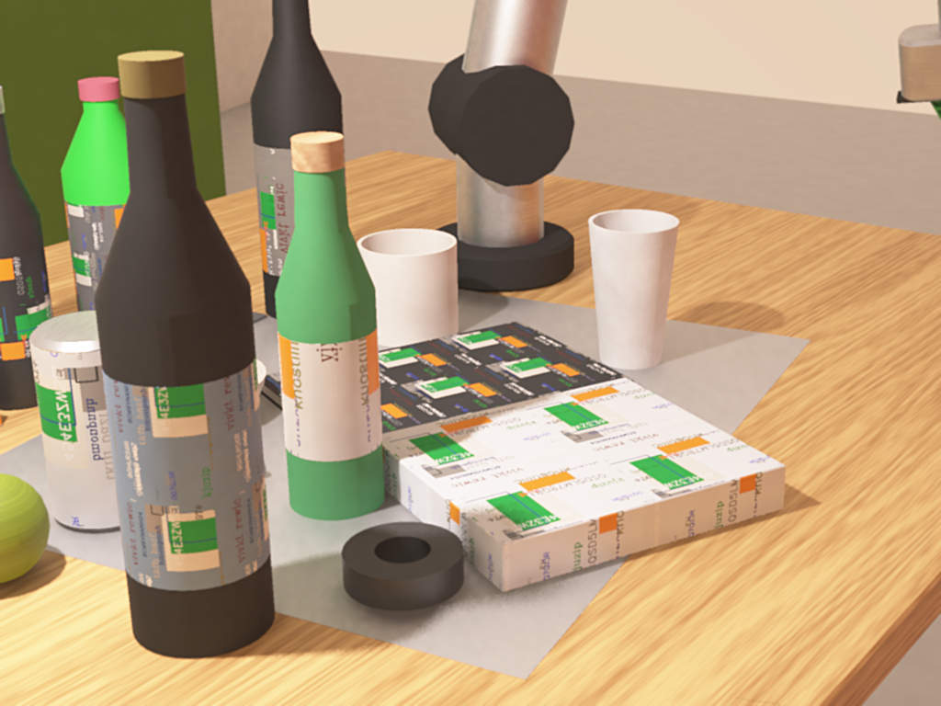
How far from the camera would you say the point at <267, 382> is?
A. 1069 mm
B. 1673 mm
A.
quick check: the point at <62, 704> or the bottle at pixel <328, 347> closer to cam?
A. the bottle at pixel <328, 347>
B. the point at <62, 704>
B.
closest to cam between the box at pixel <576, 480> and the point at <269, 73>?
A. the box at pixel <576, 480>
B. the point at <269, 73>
A.
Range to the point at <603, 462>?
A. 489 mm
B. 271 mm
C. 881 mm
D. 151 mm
C.
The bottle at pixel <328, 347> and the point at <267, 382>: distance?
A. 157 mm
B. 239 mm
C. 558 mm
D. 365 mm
B.
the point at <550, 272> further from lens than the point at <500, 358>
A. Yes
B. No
A.
